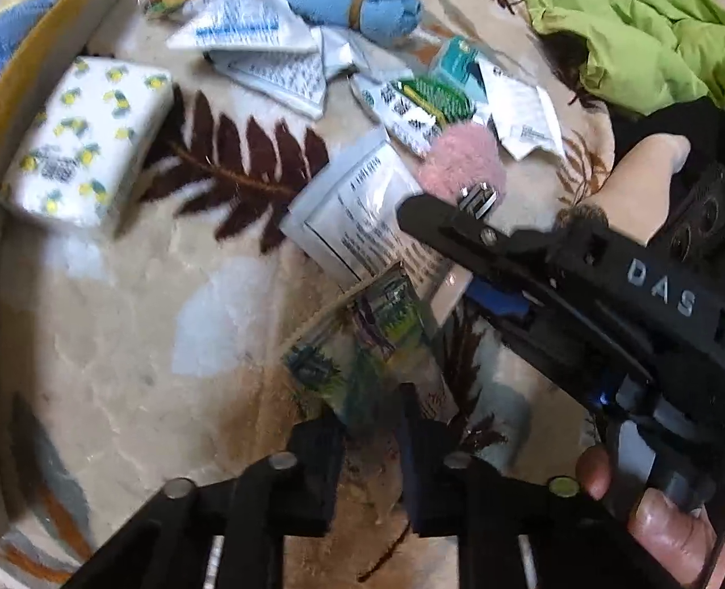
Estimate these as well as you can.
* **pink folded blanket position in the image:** no pink folded blanket in view
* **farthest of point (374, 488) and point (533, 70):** point (533, 70)
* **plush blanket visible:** yes
